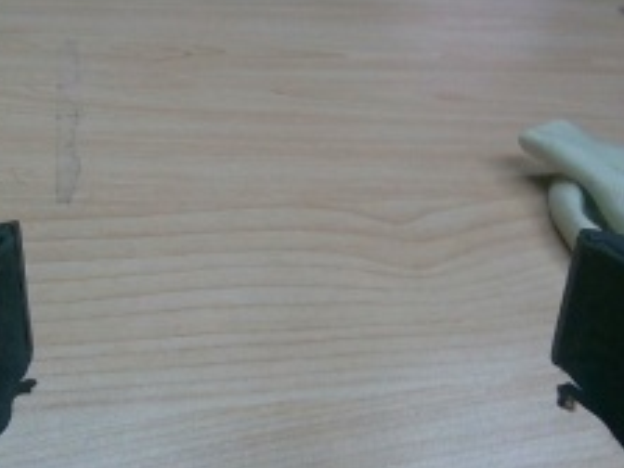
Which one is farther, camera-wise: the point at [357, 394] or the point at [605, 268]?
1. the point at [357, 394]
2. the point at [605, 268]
1
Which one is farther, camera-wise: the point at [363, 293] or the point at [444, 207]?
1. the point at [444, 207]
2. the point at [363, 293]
1
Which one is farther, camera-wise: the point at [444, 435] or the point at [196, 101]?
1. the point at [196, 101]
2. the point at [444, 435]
1
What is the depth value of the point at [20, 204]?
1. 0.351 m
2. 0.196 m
2
